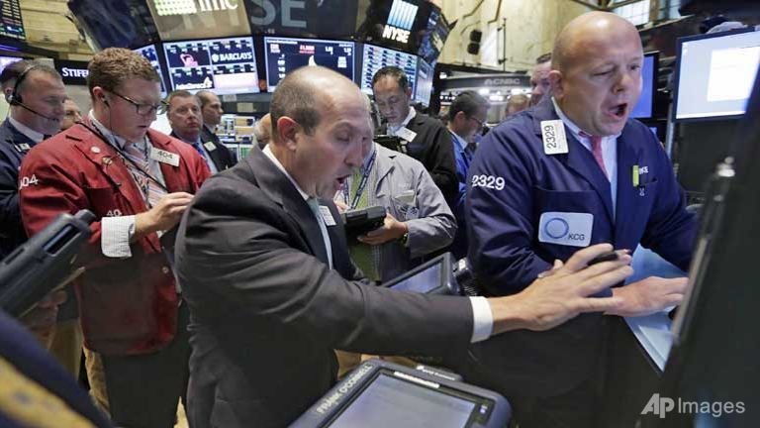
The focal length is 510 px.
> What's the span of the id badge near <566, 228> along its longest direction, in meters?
0.11 meters
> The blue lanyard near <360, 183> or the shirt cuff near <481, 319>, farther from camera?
The blue lanyard
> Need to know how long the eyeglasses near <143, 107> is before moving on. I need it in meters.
0.16 meters
